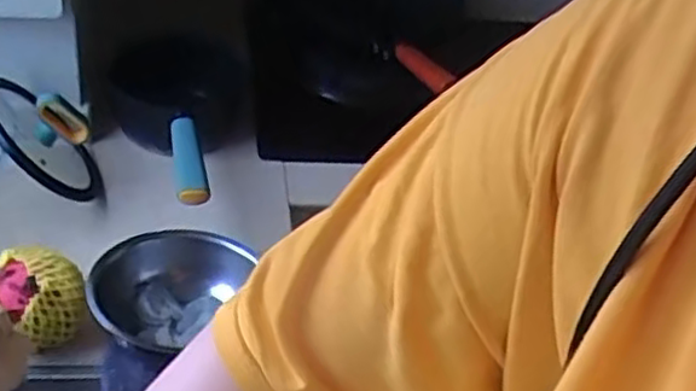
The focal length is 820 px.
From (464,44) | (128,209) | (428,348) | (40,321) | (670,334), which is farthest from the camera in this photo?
(464,44)

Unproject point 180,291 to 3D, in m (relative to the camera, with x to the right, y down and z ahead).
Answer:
(-0.176, 0.101, 0.846)

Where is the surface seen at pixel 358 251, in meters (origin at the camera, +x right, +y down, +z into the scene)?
(0.004, 0.026, 0.373)

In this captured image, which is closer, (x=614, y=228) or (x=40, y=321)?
(x=614, y=228)

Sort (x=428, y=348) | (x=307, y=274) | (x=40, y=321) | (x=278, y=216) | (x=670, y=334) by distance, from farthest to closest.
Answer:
1. (x=278, y=216)
2. (x=40, y=321)
3. (x=307, y=274)
4. (x=428, y=348)
5. (x=670, y=334)

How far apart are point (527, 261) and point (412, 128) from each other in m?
0.098

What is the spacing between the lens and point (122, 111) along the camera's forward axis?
1.059m

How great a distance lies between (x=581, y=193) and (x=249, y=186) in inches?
32.08

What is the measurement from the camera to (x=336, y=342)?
1.277ft

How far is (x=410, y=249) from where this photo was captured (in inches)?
13.66

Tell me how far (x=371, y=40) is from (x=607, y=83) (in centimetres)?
104.2

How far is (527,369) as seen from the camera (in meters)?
0.345

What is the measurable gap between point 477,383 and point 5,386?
36.7 centimetres

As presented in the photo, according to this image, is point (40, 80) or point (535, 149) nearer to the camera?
point (535, 149)

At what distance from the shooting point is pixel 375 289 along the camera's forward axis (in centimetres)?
36.8

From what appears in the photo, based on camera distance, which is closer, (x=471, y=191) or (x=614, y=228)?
(x=614, y=228)

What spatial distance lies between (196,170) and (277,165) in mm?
192

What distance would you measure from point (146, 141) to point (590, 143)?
2.826 ft

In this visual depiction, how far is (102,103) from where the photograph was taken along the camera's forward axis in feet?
3.409

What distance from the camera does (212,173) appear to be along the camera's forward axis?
1027 millimetres

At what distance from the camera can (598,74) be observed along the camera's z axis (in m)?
0.279

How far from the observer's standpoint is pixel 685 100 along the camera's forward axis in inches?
10.15

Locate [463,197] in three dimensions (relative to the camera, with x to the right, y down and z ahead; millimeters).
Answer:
(45, 1, 325)
